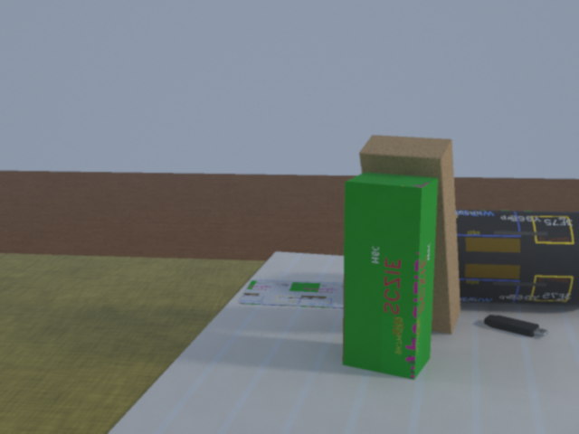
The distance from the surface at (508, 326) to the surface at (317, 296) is 5.5 in.
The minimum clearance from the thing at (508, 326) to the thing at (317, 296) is 3.4 in.
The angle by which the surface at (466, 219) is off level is 23°.
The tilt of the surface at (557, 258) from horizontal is 74°.
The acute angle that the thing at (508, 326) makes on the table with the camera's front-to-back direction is 52°.
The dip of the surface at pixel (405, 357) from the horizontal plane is 90°.
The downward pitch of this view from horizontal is 14°.
